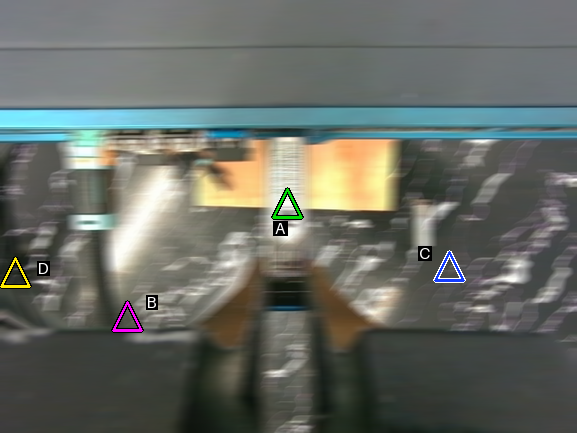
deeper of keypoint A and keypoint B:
keypoint B
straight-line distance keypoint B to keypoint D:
5.3 inches
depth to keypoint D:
15.8 inches
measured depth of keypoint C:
17.0 inches
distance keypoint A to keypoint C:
14.6 inches
